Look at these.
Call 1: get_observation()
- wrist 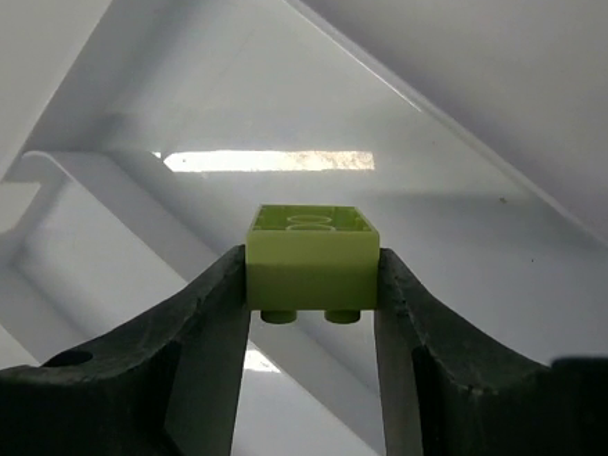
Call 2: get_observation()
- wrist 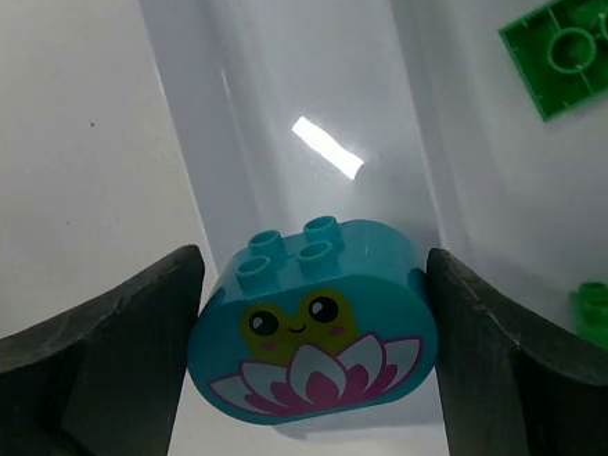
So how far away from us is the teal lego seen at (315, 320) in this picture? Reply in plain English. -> The teal lego seen at (315, 320) is at a depth of 12.6 cm.
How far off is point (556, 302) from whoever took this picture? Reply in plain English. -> The z-distance from the camera to point (556, 302) is 19.3 cm.
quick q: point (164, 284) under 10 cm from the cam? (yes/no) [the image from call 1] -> no
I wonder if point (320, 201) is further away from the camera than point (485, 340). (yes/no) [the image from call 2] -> yes
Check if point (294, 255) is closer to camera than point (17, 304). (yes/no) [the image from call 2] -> yes
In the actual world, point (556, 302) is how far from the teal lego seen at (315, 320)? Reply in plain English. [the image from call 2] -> The segment joining point (556, 302) and the teal lego seen at (315, 320) has a length of 11.1 cm.
